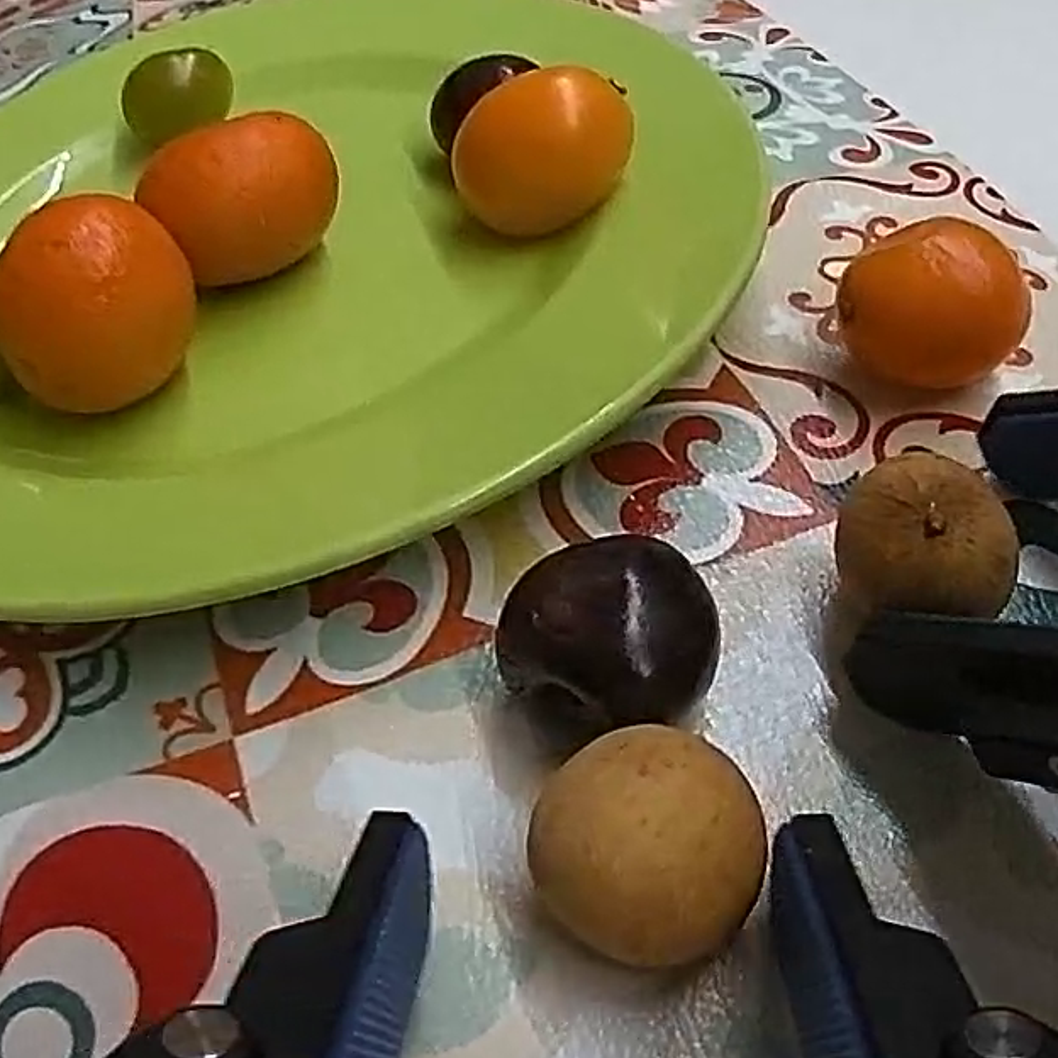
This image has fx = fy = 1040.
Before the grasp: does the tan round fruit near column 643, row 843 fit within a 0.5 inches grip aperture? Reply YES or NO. NO
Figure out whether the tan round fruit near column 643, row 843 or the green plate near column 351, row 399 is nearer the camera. tan round fruit
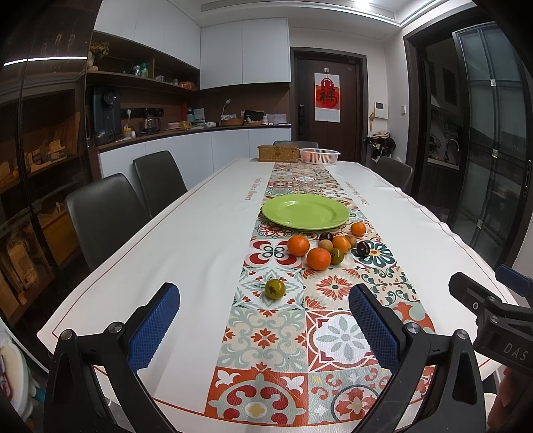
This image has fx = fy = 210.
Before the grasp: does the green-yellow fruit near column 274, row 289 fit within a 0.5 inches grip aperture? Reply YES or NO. NO
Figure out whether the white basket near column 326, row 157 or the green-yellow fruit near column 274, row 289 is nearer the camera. green-yellow fruit
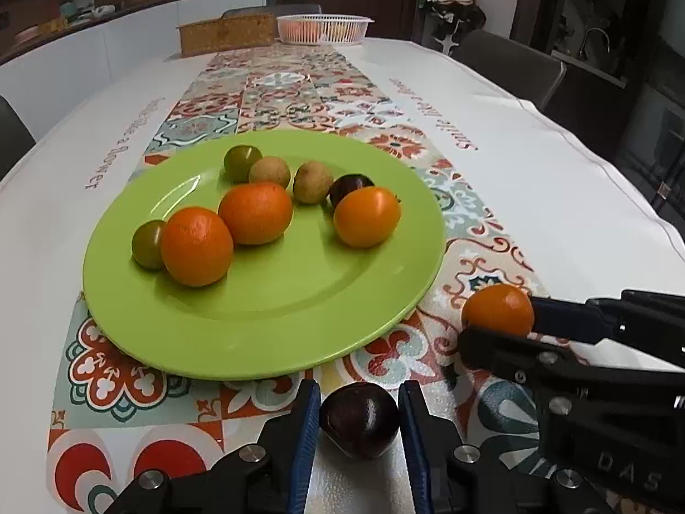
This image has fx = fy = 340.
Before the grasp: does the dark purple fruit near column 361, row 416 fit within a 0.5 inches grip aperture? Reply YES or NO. NO
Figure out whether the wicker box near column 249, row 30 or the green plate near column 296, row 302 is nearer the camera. green plate
